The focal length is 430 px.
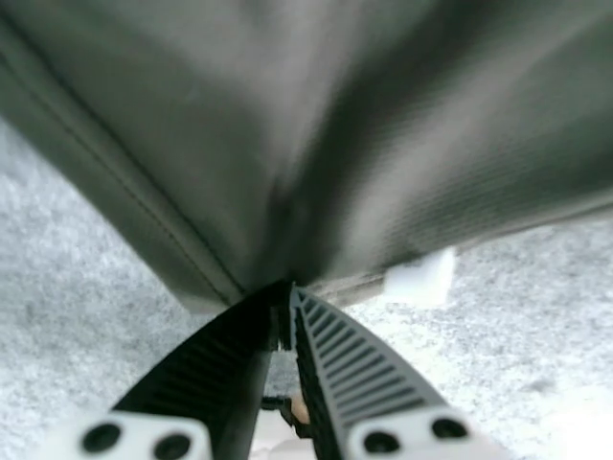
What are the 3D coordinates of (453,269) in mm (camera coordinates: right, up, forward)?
(50, -14, 142)

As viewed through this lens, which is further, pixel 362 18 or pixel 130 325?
pixel 130 325

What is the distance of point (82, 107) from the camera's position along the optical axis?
0.117 m

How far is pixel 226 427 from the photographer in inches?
3.11

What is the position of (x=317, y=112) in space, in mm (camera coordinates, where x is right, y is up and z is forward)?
(5, 31, 119)

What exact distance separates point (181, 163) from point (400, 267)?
0.075m

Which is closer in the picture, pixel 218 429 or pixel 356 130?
pixel 218 429

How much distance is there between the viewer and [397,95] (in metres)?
0.115

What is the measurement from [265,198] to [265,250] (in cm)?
1.8

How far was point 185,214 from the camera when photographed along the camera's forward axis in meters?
0.135

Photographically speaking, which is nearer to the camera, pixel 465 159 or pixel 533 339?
pixel 465 159

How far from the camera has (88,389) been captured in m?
0.186

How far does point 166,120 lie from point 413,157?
69 millimetres

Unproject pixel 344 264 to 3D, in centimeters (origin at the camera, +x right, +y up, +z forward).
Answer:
(1.4, -1.2, 13.8)

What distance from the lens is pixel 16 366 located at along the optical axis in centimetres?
17.8

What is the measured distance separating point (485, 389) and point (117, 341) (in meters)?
0.150

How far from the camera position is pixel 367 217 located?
0.129 meters

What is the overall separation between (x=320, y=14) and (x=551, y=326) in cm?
13.5

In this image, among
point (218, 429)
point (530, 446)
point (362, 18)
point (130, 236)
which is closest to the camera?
point (218, 429)

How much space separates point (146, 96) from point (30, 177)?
1.75 inches

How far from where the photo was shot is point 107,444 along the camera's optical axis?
0.228ft

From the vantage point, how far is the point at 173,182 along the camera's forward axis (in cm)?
12.9

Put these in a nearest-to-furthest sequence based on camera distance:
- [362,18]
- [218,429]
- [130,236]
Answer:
[218,429] < [362,18] < [130,236]
